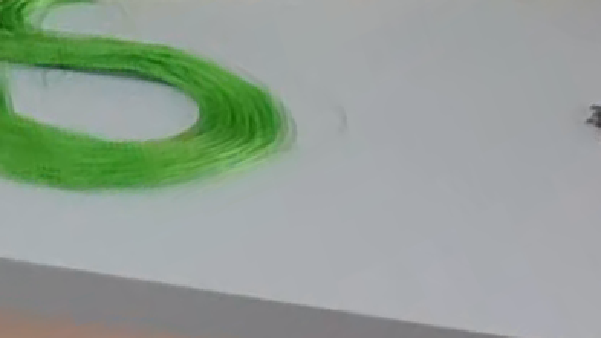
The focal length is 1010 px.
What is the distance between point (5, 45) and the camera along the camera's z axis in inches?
19.00

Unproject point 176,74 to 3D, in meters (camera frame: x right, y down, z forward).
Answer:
(-0.058, -0.044, 0.472)

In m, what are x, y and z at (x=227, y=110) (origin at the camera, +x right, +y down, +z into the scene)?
(-0.033, -0.026, 0.456)

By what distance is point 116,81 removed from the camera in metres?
0.468

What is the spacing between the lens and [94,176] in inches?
15.88

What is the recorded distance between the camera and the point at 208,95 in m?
0.464

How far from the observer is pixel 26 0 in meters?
0.521

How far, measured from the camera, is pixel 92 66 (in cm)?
47.3

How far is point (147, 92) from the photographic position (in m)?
0.465

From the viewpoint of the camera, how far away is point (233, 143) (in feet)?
1.420

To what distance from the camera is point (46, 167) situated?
0.404 metres

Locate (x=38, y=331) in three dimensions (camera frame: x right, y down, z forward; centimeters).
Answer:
(-30.0, 18.6, 115.5)
